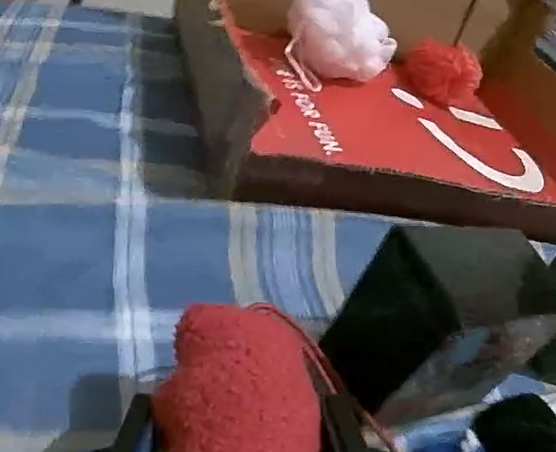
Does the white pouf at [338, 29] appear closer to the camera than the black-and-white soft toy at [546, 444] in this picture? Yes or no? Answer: no
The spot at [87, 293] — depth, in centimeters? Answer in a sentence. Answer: From where the picture was taken, the spot at [87, 293] is about 17.4cm away.
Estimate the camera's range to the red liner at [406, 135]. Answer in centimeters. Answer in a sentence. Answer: In camera coordinates, the red liner at [406, 135] has a depth of 36.3cm.
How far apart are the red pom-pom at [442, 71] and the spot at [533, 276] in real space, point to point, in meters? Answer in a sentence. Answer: The red pom-pom at [442, 71] and the spot at [533, 276] are 0.320m apart.
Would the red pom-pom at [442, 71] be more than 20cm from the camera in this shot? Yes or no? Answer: yes
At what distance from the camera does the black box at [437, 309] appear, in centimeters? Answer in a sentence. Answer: The black box at [437, 309] appears at a camera distance of 13.6cm.
